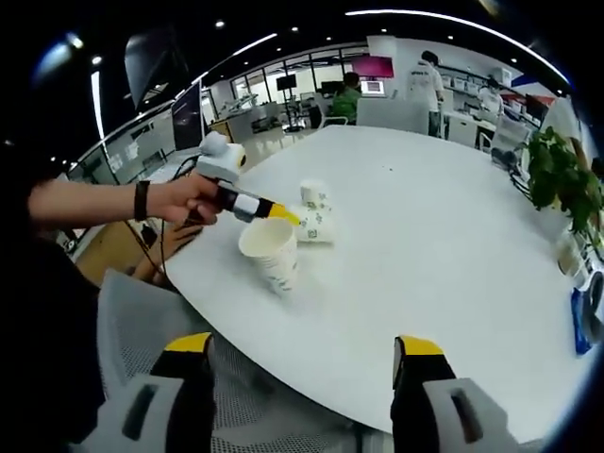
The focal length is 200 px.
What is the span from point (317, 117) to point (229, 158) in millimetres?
3751

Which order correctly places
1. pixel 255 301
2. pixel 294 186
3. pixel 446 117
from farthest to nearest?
1. pixel 446 117
2. pixel 294 186
3. pixel 255 301

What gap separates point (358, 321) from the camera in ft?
0.820

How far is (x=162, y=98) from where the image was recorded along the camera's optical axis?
3372 millimetres

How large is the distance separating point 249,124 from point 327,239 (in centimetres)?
508.7

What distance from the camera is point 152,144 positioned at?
3.788 metres

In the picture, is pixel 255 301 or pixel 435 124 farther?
pixel 435 124

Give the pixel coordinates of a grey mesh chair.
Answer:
(142, 311)

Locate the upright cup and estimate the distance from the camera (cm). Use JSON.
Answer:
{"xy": [271, 253], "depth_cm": 23.1}

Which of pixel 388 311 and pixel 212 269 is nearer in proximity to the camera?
pixel 388 311

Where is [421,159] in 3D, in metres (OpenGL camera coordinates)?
(0.432, 0.298, -0.586)

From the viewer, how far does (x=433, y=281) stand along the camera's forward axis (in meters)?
0.264

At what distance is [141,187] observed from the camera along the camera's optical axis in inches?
8.44

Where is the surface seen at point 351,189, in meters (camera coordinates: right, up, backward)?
(0.126, 0.136, -0.493)

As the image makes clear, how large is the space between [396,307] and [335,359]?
0.373ft

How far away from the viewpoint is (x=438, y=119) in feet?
5.409

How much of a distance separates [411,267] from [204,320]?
373 mm

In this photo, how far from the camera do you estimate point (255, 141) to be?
4.010m

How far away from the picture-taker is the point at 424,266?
288mm
